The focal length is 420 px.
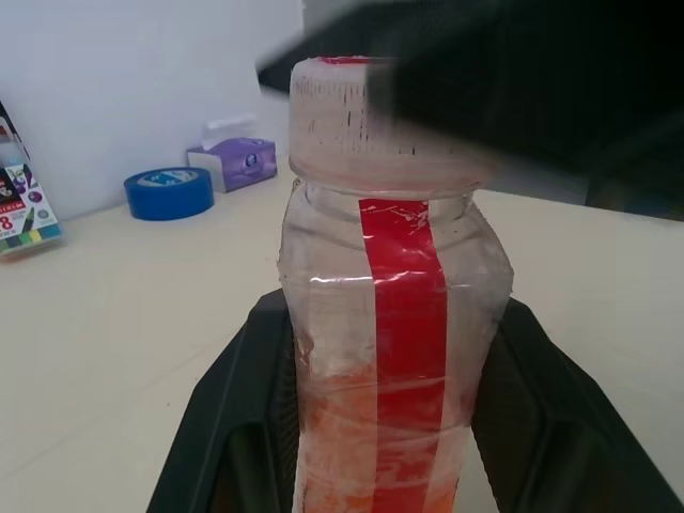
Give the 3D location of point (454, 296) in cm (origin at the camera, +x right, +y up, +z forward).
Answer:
(1.7, -0.6, 6.3)

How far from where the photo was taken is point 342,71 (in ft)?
0.205

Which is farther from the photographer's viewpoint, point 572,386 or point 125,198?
point 125,198

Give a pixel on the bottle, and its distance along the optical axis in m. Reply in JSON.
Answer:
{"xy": [394, 246], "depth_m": 0.064}

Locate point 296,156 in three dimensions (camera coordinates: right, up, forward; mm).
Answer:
(-7, 16, 68)

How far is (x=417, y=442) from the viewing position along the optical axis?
7.4cm

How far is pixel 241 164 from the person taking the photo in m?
0.679

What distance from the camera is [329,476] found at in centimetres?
8.0

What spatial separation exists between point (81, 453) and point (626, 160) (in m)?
0.296

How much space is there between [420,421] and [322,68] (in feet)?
0.194

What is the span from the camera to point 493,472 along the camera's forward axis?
0.071 metres

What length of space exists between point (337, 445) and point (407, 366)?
0.071 ft

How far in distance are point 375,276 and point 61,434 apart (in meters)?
0.284

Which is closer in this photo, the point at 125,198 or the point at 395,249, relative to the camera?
the point at 395,249

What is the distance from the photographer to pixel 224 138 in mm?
690

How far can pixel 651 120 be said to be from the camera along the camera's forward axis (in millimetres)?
63

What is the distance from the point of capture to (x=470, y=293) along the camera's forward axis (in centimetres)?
6.3
